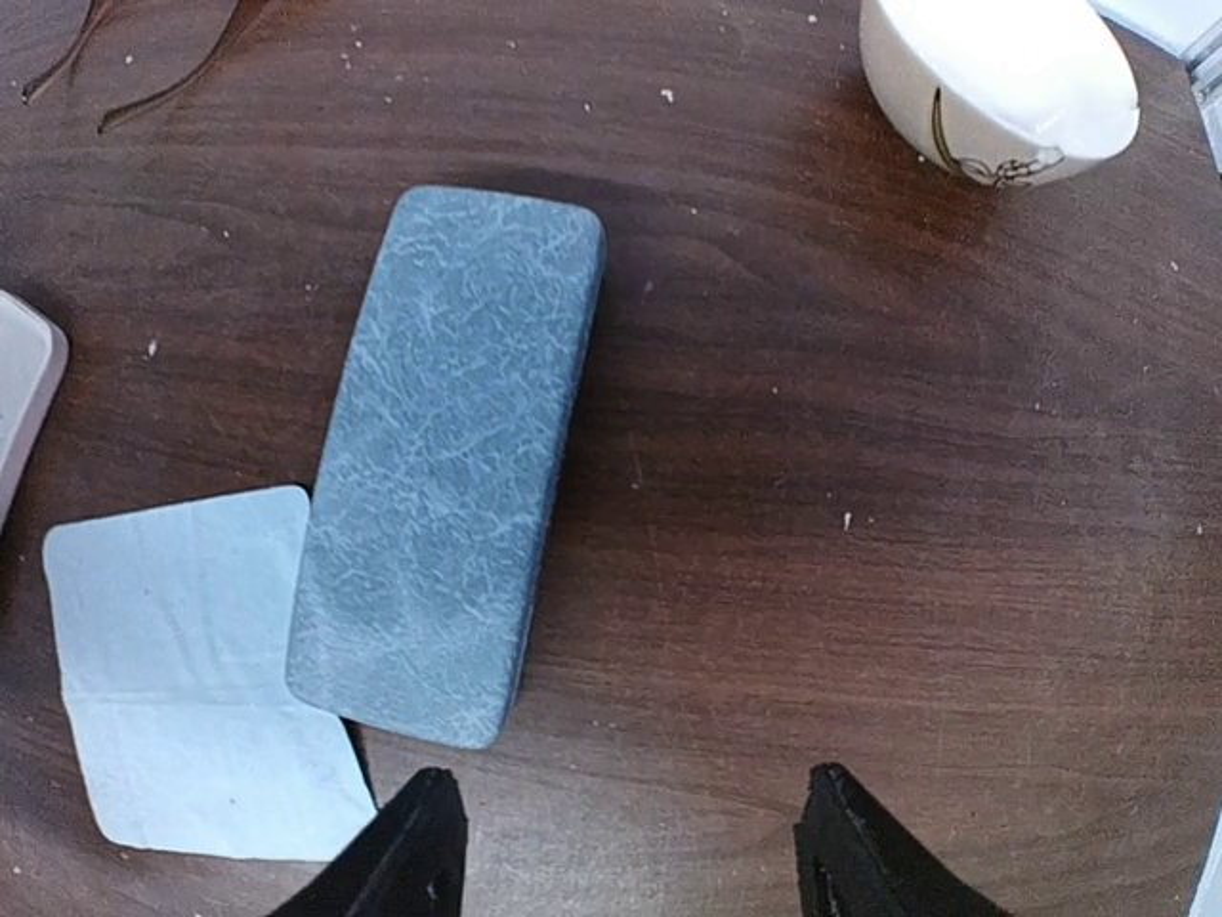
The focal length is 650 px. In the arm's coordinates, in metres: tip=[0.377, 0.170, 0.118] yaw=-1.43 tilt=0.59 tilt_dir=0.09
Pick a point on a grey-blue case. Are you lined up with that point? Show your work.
Grey-blue case: at (440, 472)
Where the gripper would land: (619, 684)
Gap right in the image: about -0.048 m
Gap up in the image: about 0.063 m
Image right, in the arm's axes = (cos(yaw), sin(yaw)) = (cos(-1.43), sin(-1.43)) = (0.140, -0.990)
Image up, in the arm's axes = (-sin(yaw), cos(yaw)) = (0.990, 0.140)
Move = gap right * image right + gap up * image up = -0.048 * (0.140, -0.990) + 0.063 * (0.990, 0.140) = (0.056, 0.056) m
Goal = tip + move = (0.377, 0.170) + (0.056, 0.056) = (0.433, 0.226) m
Distance to move = sqrt(0.056^2 + 0.056^2) = 0.079 m
Lined up (within 0.02 m)? 0.079 >= 0.02, so no
